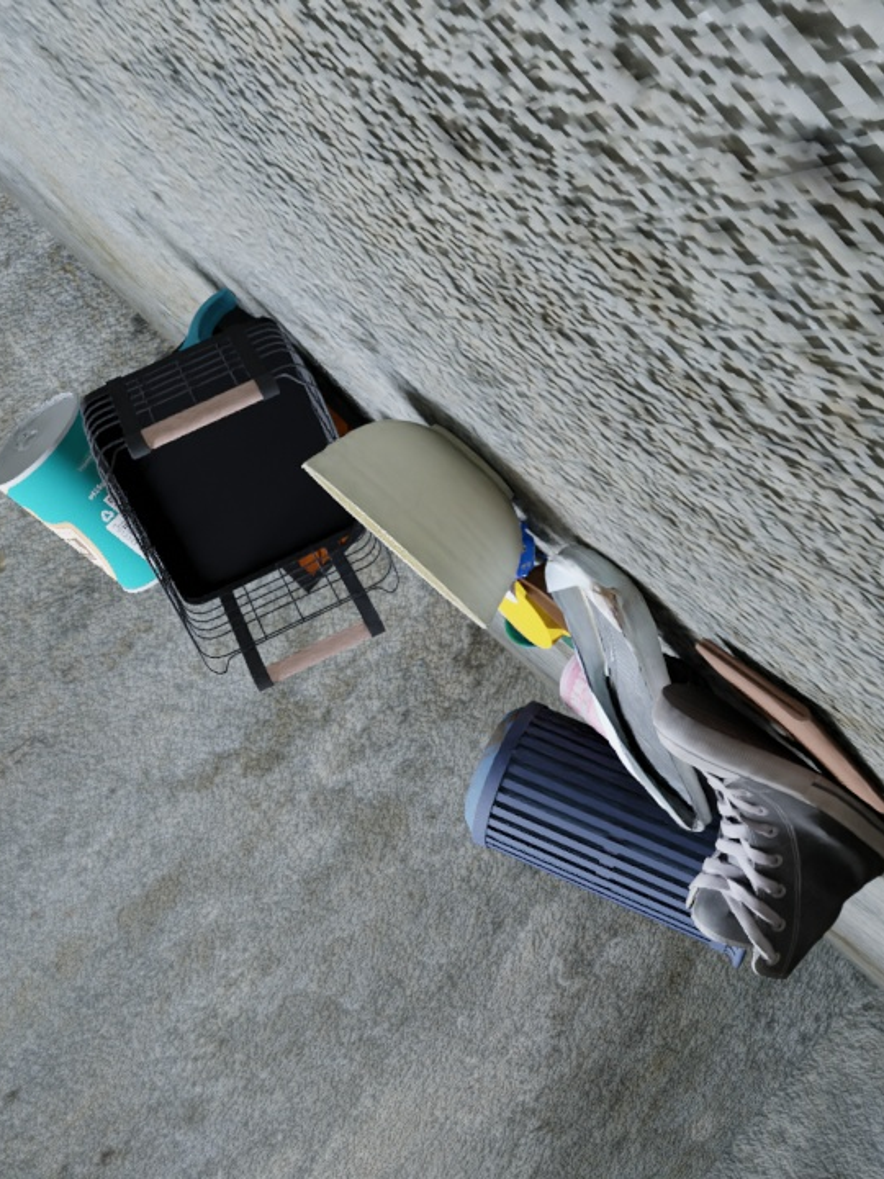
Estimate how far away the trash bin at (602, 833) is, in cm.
122.1
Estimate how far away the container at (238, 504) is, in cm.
111.9
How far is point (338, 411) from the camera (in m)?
1.200
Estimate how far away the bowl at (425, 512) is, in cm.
92.7
